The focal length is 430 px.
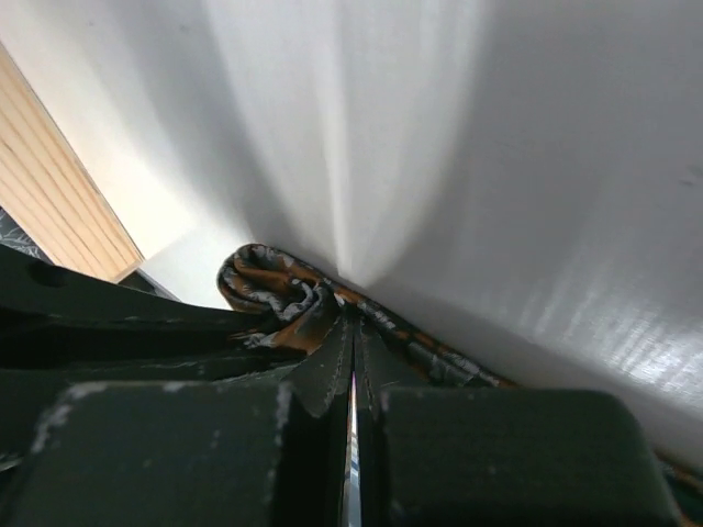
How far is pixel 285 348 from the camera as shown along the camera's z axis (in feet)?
0.46

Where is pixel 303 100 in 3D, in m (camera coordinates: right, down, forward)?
(-0.012, -0.044, 0.105)

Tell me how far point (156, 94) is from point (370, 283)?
0.343ft

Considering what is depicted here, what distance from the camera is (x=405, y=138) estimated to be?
3.60 inches

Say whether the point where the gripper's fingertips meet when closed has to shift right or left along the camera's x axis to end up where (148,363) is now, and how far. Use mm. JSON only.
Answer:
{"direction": "left", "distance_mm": 53}

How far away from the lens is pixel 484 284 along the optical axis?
105 mm

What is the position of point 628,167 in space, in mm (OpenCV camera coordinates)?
(45, -17, 65)

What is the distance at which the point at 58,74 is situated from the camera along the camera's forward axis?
19.5 cm

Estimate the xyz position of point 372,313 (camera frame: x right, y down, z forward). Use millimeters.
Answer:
(7, 13, 138)

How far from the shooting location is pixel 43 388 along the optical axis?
87 mm

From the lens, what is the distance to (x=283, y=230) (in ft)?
0.51

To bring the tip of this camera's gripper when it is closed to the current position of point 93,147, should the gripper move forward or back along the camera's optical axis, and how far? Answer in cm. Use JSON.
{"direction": "forward", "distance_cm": 8.3}

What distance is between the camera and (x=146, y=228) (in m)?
0.28

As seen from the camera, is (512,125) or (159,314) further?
(159,314)

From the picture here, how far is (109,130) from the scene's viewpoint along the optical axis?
20.1 cm

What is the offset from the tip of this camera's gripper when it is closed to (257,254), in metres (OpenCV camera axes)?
(-0.034, -0.024, 0.012)

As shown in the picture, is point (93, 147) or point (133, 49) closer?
point (133, 49)

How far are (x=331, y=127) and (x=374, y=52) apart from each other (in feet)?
0.09

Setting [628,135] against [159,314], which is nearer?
[628,135]

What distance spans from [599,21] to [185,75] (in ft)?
0.39

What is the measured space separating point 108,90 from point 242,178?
0.260 feet

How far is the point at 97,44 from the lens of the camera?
0.507ft

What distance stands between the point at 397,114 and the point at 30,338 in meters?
0.09

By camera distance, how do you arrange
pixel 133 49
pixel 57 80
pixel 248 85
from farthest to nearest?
pixel 57 80, pixel 133 49, pixel 248 85

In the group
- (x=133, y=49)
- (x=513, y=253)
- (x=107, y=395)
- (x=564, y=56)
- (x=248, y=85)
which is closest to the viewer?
(x=107, y=395)

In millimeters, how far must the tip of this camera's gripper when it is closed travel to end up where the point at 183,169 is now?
97

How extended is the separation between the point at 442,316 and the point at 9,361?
107 mm
